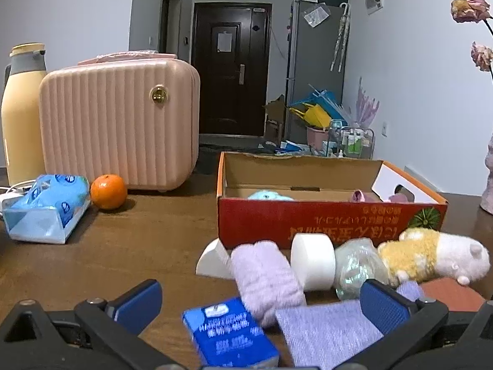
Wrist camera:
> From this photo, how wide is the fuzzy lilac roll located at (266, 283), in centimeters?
about 5 centimeters
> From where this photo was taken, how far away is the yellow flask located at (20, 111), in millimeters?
about 470 millimeters
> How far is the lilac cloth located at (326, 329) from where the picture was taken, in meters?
about 0.22 meters
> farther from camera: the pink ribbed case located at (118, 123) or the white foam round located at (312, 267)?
the pink ribbed case
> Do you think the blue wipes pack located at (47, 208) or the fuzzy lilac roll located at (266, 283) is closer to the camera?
the fuzzy lilac roll
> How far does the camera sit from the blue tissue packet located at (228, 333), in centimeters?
about 23 centimeters
